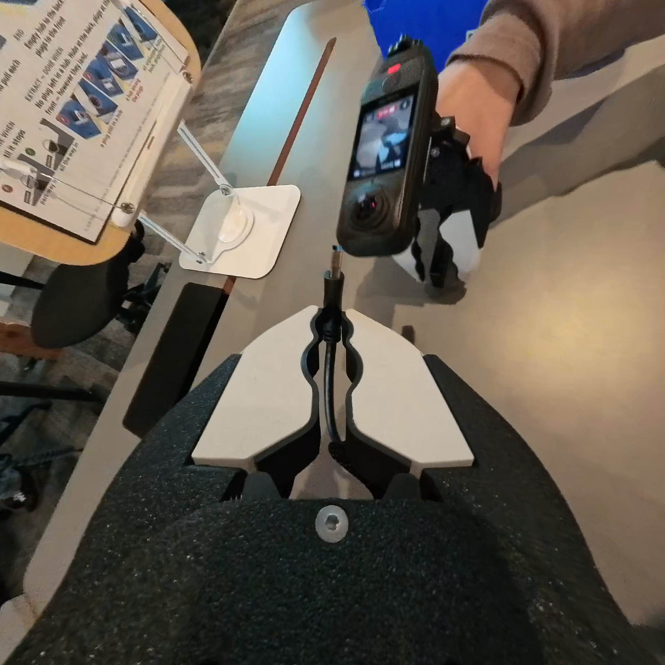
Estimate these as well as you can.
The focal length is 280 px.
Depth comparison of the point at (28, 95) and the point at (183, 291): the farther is the point at (183, 291).
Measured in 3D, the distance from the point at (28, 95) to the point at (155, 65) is 6 in.
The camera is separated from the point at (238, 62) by 88 in.
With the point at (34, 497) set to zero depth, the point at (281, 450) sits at -59 in.
